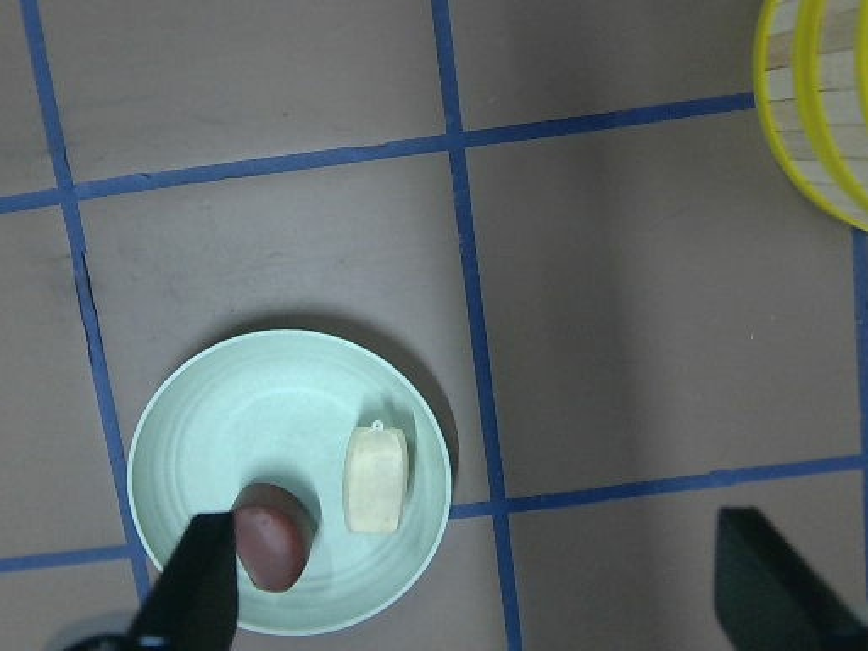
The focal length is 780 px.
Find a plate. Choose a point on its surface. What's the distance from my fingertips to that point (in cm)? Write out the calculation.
Where the fingertips would meet: at (470, 528), depth ≈ 16.0 cm
Plate: at (267, 406), depth ≈ 49.9 cm
Ahead = object depth - fingertip depth = 49.9 - 16.0 = 33.9 cm
Right of the fingertips ≈ -10.4 cm
Down from the fingertips ≈ 4.5 cm
Distance = √(ahead² + right² + down²) = √(33.9² + (-10.4)² + 4.5²) = 35.7 cm
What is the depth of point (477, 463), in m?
0.507
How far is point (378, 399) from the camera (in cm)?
49.5
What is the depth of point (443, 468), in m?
0.481
